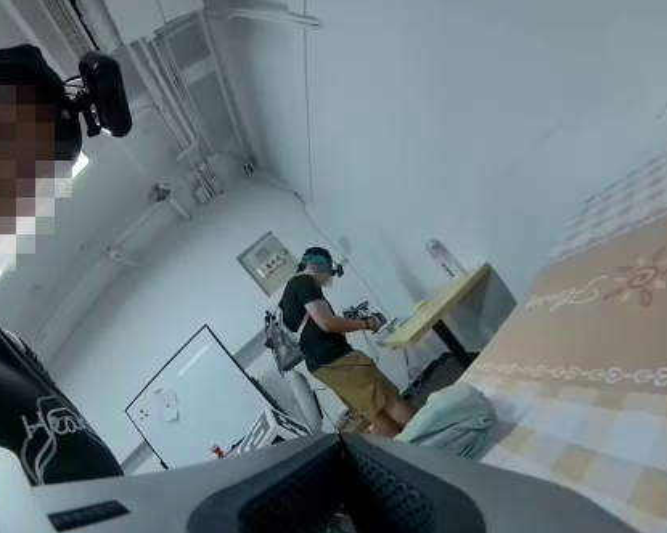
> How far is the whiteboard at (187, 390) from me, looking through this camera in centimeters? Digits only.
163
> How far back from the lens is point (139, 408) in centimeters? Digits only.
156
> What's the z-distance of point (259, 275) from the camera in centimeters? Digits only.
246
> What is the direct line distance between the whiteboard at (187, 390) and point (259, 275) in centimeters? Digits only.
129
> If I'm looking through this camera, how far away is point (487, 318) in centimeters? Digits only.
136
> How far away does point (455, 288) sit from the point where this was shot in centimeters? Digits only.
115
